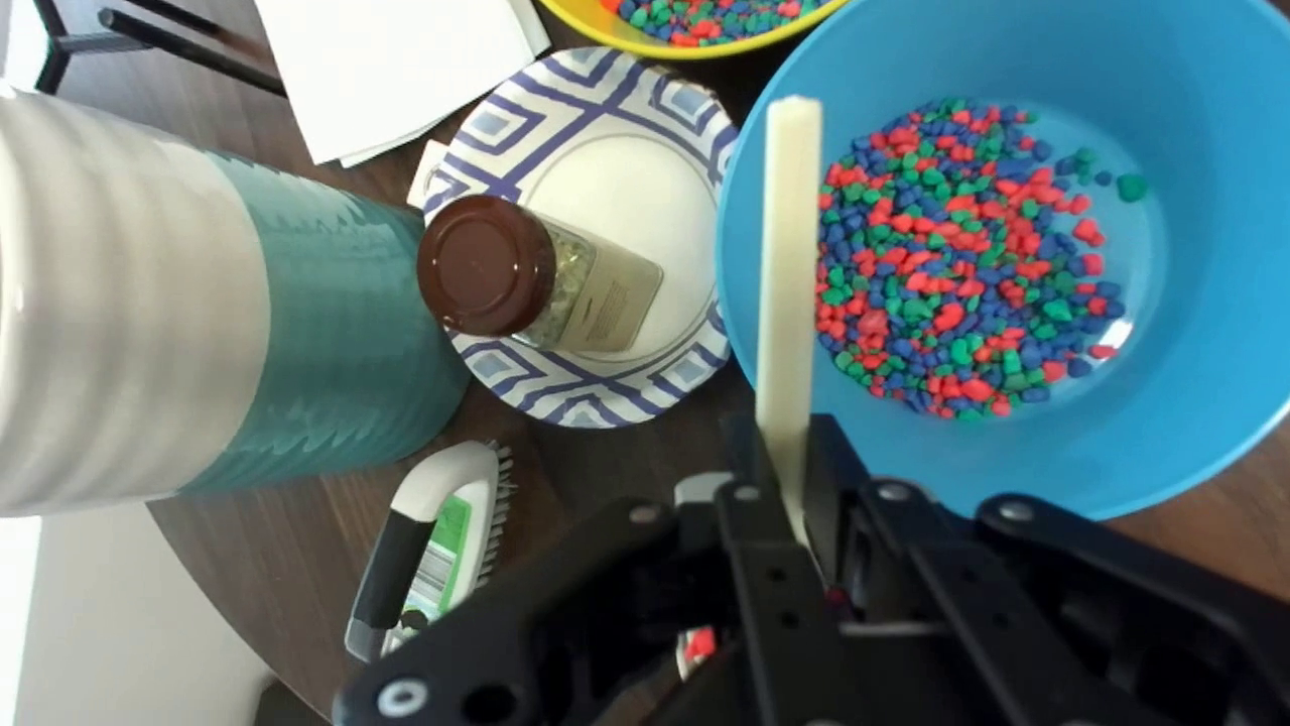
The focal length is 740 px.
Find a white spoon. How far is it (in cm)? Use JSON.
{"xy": [788, 272], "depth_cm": 15.0}
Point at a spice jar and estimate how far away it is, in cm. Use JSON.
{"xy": [485, 265], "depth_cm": 23.0}
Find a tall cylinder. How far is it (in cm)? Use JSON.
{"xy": [151, 304], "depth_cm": 20.5}
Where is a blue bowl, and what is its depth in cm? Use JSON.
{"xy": [1179, 444], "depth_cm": 21.9}
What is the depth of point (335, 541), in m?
0.393
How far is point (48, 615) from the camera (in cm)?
83.7
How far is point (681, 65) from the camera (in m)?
0.315
